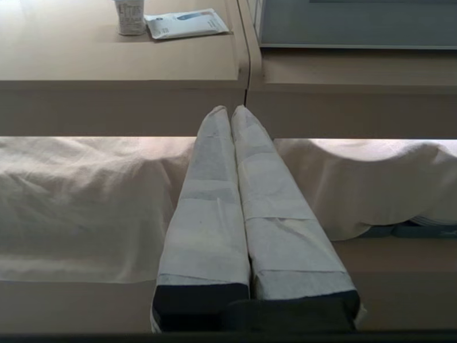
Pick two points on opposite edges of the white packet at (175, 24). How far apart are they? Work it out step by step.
True size ≈ 12.0 cm
Endpoints: (148, 27), (221, 20)
Size in pixels = √((221 − 148)² + (27 − 20)²) = 73 px
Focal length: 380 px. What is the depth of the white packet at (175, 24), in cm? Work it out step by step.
Depth = focal length × true size / size in pixels = 380 × 12.0 / 73 = 62.5 cm
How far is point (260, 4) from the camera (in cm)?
50.3
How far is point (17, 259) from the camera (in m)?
0.83
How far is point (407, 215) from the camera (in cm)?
81.1
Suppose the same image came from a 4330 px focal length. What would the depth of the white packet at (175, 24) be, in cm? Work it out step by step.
Depth = focal length × true size / size in pixels = 4330 × 12.0 / 73 = 711.8 cm
